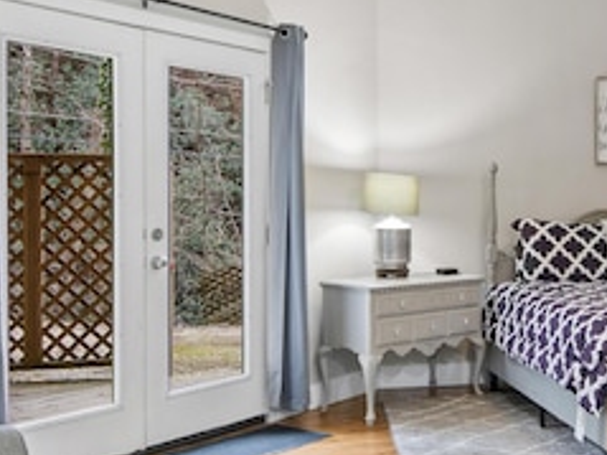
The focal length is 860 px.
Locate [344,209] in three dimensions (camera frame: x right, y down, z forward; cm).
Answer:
(25, -11, 515)

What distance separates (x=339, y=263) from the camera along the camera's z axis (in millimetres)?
5128

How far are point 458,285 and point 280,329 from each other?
3.40 ft

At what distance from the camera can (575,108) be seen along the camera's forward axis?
536cm

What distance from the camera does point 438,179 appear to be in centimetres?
533

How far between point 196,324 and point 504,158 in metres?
2.17

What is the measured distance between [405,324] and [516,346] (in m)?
0.63

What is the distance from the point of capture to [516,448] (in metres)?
3.94

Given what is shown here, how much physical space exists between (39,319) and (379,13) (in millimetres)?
2667

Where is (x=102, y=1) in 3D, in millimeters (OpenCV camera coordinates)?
(-830, -979, 3986)

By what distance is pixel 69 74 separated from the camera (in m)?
3.93

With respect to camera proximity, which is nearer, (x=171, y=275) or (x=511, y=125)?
(x=171, y=275)

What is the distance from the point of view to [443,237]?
17.5 ft

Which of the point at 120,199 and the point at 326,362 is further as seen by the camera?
the point at 326,362

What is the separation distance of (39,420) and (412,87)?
278 centimetres

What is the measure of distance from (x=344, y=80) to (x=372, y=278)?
118 centimetres

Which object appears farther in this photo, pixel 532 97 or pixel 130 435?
pixel 532 97

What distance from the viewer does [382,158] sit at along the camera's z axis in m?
5.33

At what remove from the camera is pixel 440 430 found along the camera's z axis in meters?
4.34

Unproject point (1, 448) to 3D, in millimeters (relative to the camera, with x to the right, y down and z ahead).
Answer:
(-663, 502, 2197)

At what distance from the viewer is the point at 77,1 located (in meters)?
3.91
